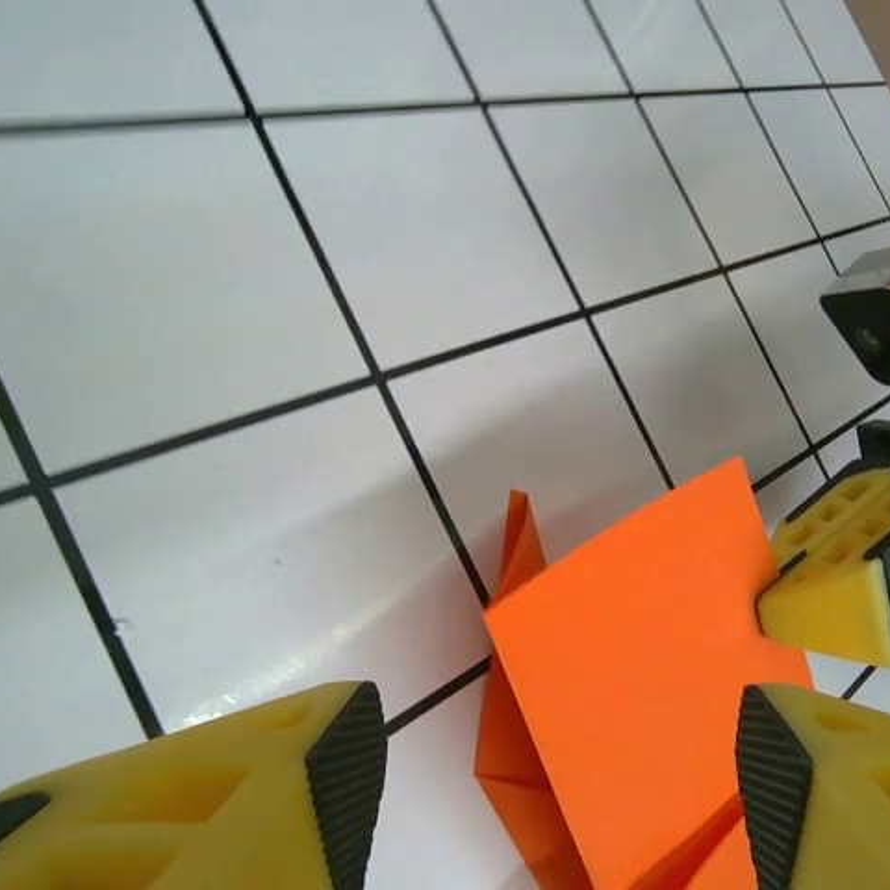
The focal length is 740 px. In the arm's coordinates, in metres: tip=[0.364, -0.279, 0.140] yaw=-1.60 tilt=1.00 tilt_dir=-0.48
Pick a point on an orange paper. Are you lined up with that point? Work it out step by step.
Orange paper: at (631, 644)
Spot straight below the gripper: (278, 732)
Offset right in the image ≈ 0.080 m
Offset up in the image ≈ 0.023 m
Image right, in the arm's axes = (cos(yaw), sin(yaw)) = (cos(-1.60), sin(-1.60)) = (-0.029, -1.000)
Image up, in the arm's axes = (-sin(yaw), cos(yaw)) = (1.000, -0.029)
Move = offset right * image right + offset up * image up = 0.080 * (-0.029, -1.000) + 0.023 * (1.000, -0.029) = (0.021, -0.081) m
New position = tip + move = (0.364, -0.279) + (0.021, -0.081) = (0.385, -0.360) m
Length of the move = sqrt(0.021^2 + (-0.081)^2) = 0.084 m
Lined up (within 0.02 m)? 0.084 >= 0.02, so no
